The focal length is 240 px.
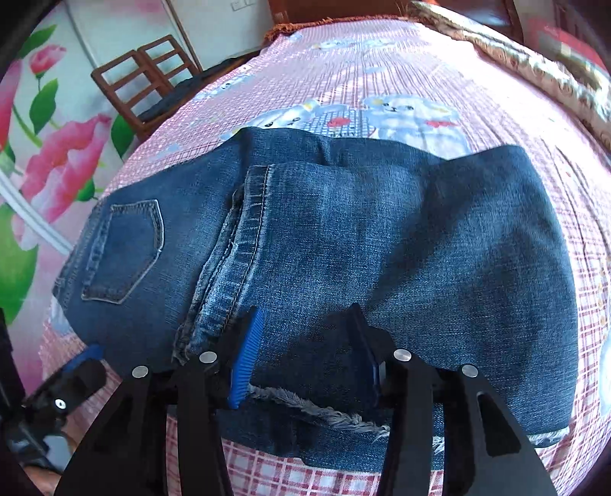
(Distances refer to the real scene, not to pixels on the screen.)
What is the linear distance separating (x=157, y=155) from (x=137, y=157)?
0.335 ft

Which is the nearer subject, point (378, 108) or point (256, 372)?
point (256, 372)

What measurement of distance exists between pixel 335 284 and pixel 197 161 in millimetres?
193

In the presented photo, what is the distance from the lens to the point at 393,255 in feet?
0.393

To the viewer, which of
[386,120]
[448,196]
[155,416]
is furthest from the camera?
[386,120]

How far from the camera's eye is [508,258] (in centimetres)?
9.2

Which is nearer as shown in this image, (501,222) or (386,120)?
(501,222)

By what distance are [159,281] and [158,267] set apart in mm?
14

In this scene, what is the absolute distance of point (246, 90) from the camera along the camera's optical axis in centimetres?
39.9

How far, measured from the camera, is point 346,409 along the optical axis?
0.088 metres

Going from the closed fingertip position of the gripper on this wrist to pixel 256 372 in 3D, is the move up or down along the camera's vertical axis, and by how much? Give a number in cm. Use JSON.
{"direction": "down", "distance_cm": 2.3}

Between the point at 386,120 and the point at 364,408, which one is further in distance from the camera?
the point at 386,120

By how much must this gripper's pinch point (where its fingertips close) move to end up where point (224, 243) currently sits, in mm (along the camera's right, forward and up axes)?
(-53, 19, 45)

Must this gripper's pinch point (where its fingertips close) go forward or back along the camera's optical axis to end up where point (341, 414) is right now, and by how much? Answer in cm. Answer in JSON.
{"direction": "back", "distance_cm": 4.3}

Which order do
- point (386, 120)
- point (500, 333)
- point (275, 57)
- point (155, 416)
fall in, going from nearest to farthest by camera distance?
point (155, 416)
point (500, 333)
point (386, 120)
point (275, 57)

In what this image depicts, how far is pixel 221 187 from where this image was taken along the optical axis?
18.2cm

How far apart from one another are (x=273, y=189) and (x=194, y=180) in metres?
0.101

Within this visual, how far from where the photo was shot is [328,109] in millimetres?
260

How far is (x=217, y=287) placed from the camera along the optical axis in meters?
0.129

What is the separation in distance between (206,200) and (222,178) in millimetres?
24

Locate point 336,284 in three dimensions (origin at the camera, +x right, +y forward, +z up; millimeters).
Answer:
(16, 119, -15)

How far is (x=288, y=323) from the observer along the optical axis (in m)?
0.114

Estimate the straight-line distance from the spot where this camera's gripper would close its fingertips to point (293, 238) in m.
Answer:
0.047

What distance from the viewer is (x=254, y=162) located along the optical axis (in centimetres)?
18.2

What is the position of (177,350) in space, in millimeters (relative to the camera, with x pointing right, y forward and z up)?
(-77, 119, -57)

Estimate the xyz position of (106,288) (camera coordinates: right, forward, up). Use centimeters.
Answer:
(-19.4, 16.8, -3.2)
